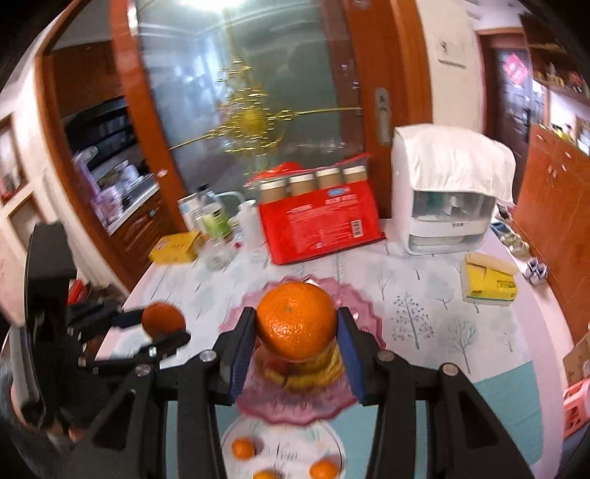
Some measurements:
Prompt: Take the large orange near [295, 313] as the reference point: in the frame, is the bright orange near [246, 444] up or down from it? Return JSON.
Response: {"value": "down"}

Prompt: Okay, so there's the bright orange near [246, 444]. Is the large orange near [295, 313] farther from the camera than that, or closer? Return JSON.
Response: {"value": "closer"}

Prompt: Suppose the yellow tissue pack near [181, 247] doesn't move. Would the large orange near [295, 313] have to travel farther from the camera or closer to the camera to reach it? Return JSON.
Response: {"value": "farther"}

